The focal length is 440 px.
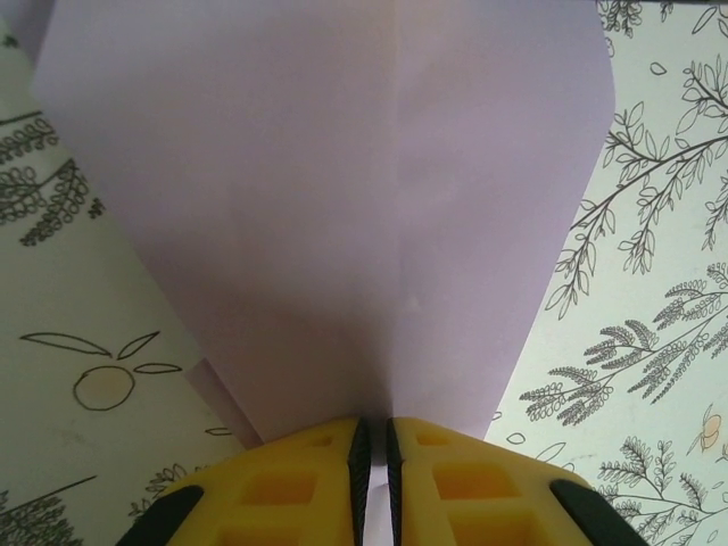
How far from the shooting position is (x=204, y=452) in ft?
0.27

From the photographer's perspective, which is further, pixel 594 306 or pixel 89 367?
pixel 594 306

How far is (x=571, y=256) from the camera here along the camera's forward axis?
106 mm

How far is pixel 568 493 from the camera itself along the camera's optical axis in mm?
59

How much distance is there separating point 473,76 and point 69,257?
0.249 ft

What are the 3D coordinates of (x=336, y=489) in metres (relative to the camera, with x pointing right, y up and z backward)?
(-0.004, -0.030, -0.062)

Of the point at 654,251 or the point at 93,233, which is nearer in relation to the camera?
the point at 93,233

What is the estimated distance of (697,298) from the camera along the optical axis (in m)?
0.13

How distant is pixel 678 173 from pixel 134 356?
0.13 meters

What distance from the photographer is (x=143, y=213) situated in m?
0.07

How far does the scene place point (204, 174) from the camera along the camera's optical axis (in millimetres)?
70

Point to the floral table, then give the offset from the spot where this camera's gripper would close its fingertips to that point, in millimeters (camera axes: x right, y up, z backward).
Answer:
(666, 284), offset (82, 31, -30)

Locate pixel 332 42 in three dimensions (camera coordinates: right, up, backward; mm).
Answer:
(-6, 38, -72)

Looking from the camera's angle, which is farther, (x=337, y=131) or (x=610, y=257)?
(x=610, y=257)

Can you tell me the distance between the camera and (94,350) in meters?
0.07

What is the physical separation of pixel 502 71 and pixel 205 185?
0.198ft

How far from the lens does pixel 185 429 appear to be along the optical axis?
0.08m

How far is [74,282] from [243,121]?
0.04 meters
